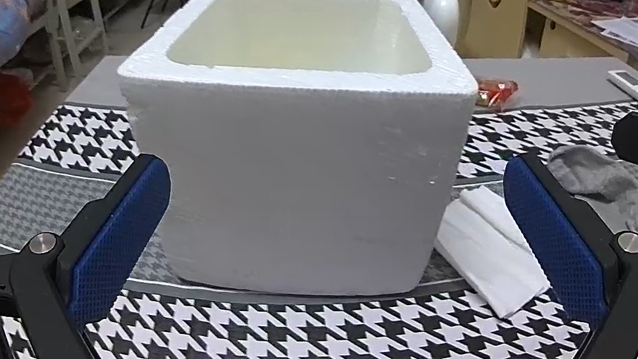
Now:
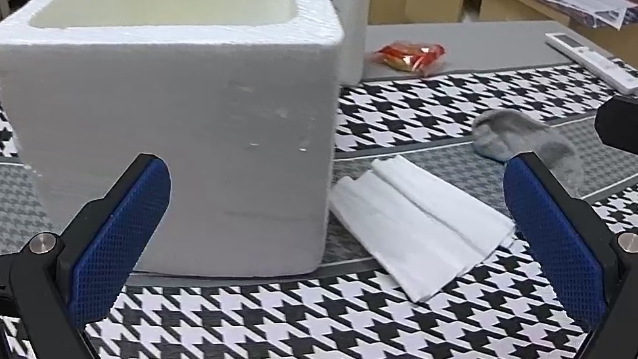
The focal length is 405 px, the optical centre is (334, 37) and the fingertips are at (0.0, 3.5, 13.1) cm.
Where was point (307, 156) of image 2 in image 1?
[433, 190]
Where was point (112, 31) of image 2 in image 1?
[264, 73]
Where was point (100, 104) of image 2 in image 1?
[249, 141]
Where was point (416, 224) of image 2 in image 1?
[500, 249]
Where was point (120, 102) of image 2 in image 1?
[271, 140]
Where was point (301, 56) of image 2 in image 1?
[445, 104]
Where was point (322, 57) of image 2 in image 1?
[463, 105]
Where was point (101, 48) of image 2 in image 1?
[260, 90]
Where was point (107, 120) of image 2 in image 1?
[253, 155]
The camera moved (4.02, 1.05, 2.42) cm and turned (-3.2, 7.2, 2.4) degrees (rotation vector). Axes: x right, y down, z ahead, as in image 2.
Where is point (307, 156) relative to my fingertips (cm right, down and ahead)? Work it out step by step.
Same point in image 1: (433, 190)
Lens distortion: too large to triangulate
Depth ≈ 17.4 cm
Right of the camera ≈ -1.2 cm
Down from the camera ≈ 5.3 cm
Offset = (right, down, depth) - fingertips = (-1.2, 5.3, 17.4) - (0.0, 3.5, 13.1) = (-1.2, 1.8, 4.3) cm
Between the fingers? no
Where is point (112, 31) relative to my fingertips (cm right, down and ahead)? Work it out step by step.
Same point in image 1: (264, 73)
Lens distortion: too large to triangulate
Depth ≈ 14.8 cm
Right of the camera ≈ -9.1 cm
Down from the camera ≈ -0.3 cm
Offset = (right, down, depth) - fingertips = (-9.1, -0.3, 14.8) - (0.0, 3.5, 13.1) = (-9.1, -3.8, 1.7) cm
Between the fingers? no
